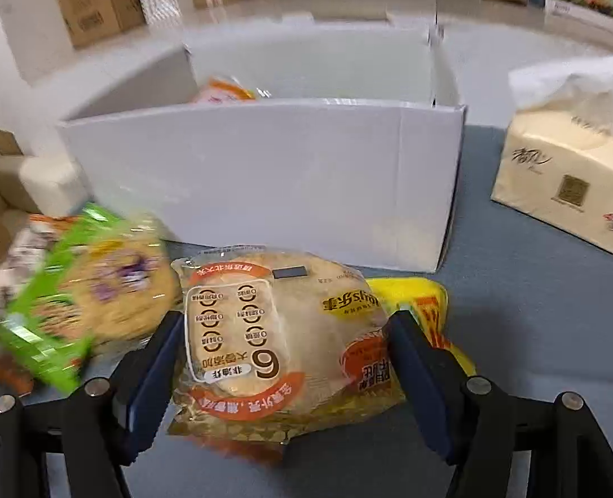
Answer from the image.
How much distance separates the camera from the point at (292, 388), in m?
0.092 m
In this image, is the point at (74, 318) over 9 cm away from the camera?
Yes
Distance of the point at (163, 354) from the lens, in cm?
8.9 cm
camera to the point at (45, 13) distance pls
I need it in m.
0.543 m
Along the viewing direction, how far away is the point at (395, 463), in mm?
147 mm
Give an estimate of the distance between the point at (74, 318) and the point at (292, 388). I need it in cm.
19.7 cm
